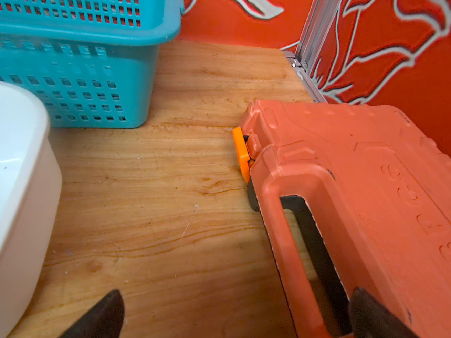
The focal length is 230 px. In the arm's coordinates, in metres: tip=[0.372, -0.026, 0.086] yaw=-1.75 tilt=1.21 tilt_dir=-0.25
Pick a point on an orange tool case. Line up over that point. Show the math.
Orange tool case: pixel (418, 238)
Spot straight below the gripper: (218, 334)
Error right in the image ≈ 0.124 m
Error up in the image ≈ 0.047 m
Image right, in the arm's axes = (cos(yaw), sin(yaw)) = (cos(-1.75), sin(-1.75)) = (-0.178, -0.984)
Image up, in the arm's axes = (-sin(yaw), cos(yaw)) = (0.984, -0.178)
Move = error right · image right + error up · image up = 0.124 · (-0.178, -0.984) + 0.047 · (0.984, -0.178) = (0.024, -0.130) m
Target = tip + move = (0.372, -0.026) + (0.024, -0.130) = (0.396, -0.156) m
Length of the move = √(0.024² + (-0.130)²) = 0.132 m
Lined up already (within 0.02 m)? 0.132 ≥ 0.02, so no
